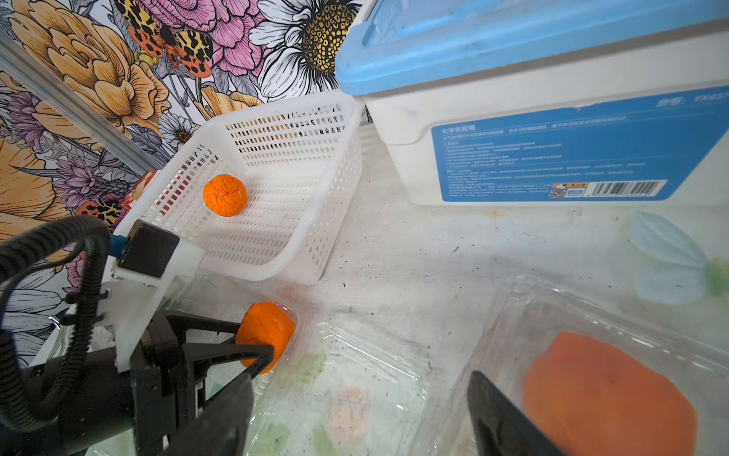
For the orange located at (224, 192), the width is 2.6 in.
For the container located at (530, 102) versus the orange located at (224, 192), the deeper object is the orange.
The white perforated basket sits 17.8 in from the camera.
